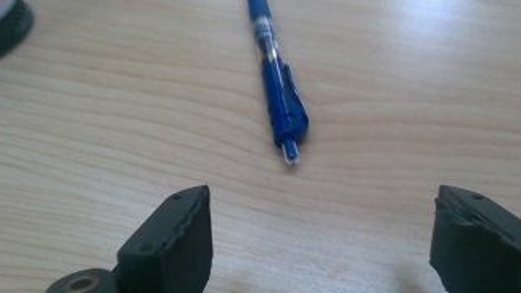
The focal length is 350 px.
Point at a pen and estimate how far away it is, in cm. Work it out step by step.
Position in the image: (277, 84)
Edges: (263, 81), (292, 76)
Size in the image = sqrt((292 - 263)^2 + (81 - 76)^2) = 29 px
Actual size ≈ 1.3 cm
Depth = focal length * actual size / size in the image = 350 * 1.3 / 29 = 15.7 cm
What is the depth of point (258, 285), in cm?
11.9
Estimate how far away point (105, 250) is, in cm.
12.8
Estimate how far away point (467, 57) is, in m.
0.18
